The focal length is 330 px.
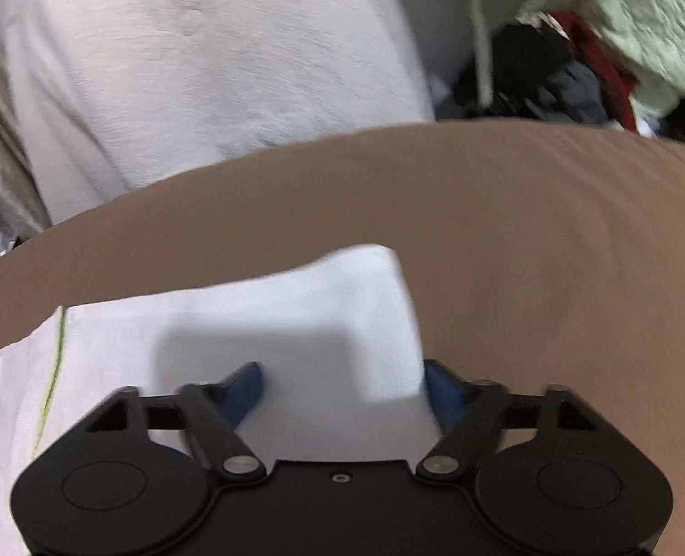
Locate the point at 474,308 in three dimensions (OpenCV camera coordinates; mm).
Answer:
(60, 13, 144)

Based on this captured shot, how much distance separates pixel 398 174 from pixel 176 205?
0.196 meters

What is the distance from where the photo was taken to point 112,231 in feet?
0.942

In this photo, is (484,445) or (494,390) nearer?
(484,445)

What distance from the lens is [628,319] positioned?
11.5 centimetres

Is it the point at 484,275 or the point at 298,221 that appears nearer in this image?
the point at 484,275

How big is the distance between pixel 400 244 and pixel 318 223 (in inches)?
2.22

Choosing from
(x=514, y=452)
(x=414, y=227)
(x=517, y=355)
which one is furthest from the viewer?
(x=414, y=227)

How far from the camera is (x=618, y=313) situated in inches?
4.66

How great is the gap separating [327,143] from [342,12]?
197 millimetres

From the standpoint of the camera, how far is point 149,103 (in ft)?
1.194

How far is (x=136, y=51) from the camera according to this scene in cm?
31.3

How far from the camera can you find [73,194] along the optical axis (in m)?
0.546

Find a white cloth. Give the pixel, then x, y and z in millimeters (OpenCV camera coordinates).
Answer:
(208, 68), at (-170, -272, 348)

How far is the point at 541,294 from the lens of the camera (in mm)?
137

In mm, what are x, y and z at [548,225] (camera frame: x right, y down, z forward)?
(113, -30, 159)

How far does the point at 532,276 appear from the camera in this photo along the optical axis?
0.144 metres

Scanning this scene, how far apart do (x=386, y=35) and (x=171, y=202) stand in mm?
303
